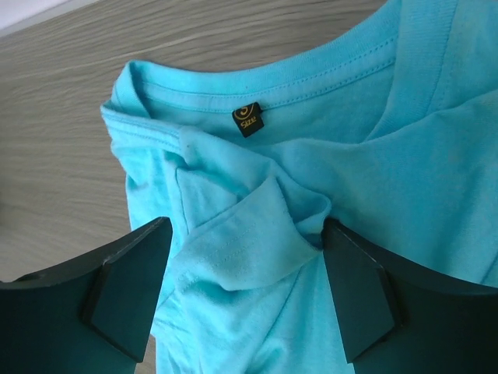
Along the gripper's forward direction, how far do the fingertips have left to the blue cloth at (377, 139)? Report lengths in mm. Reply in plain English. Answer: 10 mm.
What lateral offset do the fingertips have to make up to be aligned with the blue cloth? Report lengths in mm. Reply in plain English. Answer: Approximately 54 mm to the right.
